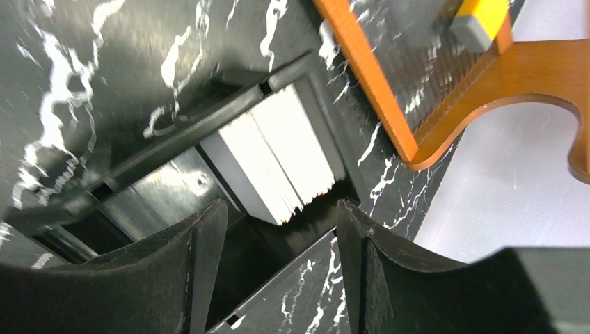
What distance separates the surface at x=251, y=230 from the surface at x=113, y=158? In mm, please. Roughly is fine. Format: JSON -> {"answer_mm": 112}
Could you estimate how far the surface at x=497, y=111 is from the camera? In mm, please. Roughly is fine. Format: JSON -> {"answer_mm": 399}
How far does the camera sit from the surface at x=22, y=92? In mm, please. Roughly is fine. Format: JSON -> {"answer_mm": 167}
How far from the camera would you say the surface at x=495, y=46 is? In mm, please. Roughly is fine. Format: JSON -> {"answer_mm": 332}
Which is farther from the spot the photo was taken from, the surface at x=251, y=230 or the surface at x=113, y=158? Format: JSON -> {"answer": "surface at x=251, y=230"}
Which sits further from the lens, the surface at x=244, y=72 or the surface at x=68, y=243? Format: JSON -> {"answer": "surface at x=244, y=72"}
The surface at x=244, y=72 from the surface at x=22, y=92, distance? In mm, please. Roughly is fine. Format: JSON -> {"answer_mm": 125}
